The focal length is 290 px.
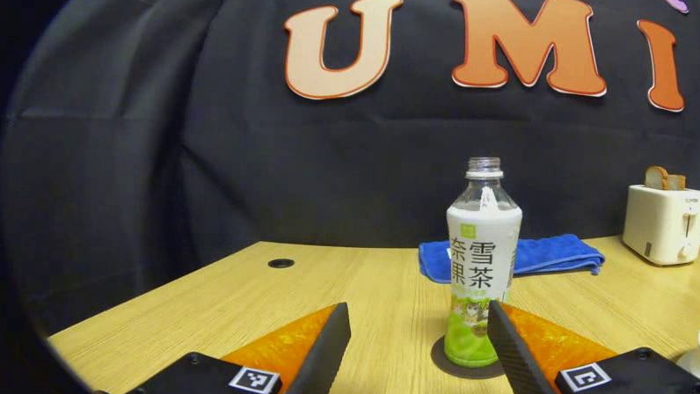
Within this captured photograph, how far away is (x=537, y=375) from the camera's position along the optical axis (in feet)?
0.200

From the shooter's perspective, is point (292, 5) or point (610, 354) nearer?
point (610, 354)

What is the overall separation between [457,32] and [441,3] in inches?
4.50

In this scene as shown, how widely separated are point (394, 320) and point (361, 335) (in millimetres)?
52

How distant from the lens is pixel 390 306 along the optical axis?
1.203ft

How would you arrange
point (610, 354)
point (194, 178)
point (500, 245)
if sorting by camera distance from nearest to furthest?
point (610, 354), point (500, 245), point (194, 178)

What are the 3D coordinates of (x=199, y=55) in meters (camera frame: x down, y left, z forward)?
(-0.505, 0.536, 0.725)

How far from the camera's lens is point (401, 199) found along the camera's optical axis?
599 millimetres

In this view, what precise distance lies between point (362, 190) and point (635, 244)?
646mm

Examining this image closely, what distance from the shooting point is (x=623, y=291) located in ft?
0.826

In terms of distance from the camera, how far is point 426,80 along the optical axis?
54.7cm

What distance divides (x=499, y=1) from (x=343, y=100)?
1.651 feet

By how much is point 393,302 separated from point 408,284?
0.223 feet

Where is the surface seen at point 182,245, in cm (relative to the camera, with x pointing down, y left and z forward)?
(17.5, 54.8, 77.7)

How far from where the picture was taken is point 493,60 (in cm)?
49.7

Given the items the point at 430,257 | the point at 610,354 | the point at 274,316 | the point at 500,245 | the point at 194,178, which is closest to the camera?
the point at 610,354

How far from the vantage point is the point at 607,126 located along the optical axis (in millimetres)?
441

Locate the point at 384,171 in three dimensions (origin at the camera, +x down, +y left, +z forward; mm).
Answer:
(-63, -74, 599)

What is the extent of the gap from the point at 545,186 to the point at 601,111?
0.898 feet

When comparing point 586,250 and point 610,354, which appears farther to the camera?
point 586,250

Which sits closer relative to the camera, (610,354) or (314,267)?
(610,354)

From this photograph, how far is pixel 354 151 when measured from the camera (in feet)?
2.004

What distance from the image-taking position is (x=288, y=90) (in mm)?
638
